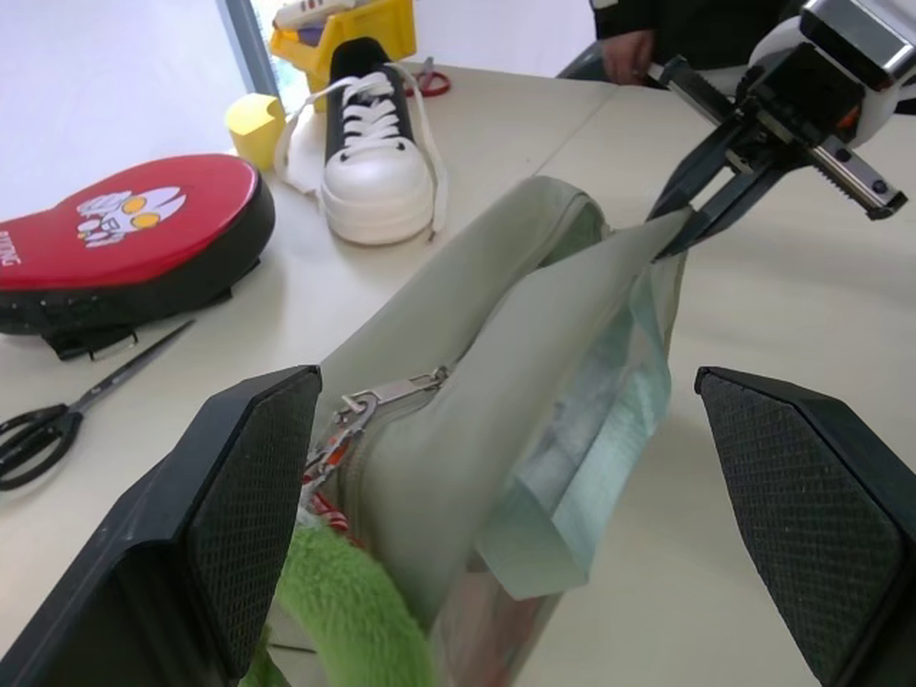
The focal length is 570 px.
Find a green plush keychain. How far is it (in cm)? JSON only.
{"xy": [335, 590], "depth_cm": 11.5}
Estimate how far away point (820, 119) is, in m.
0.231
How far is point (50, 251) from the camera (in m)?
0.416
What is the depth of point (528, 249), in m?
0.247
